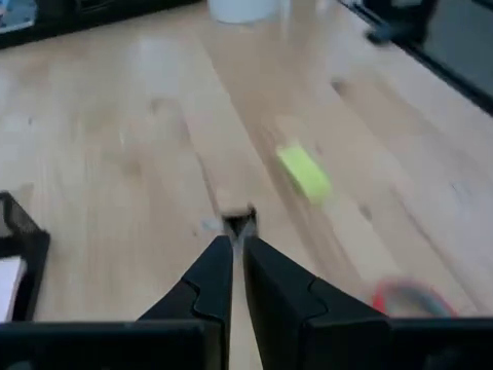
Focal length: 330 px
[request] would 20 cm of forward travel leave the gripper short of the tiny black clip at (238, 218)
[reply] no
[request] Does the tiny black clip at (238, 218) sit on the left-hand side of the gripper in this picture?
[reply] no
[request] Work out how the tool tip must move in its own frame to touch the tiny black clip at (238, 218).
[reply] right by 1.1 cm, down by 2.8 cm, forward by 8.1 cm
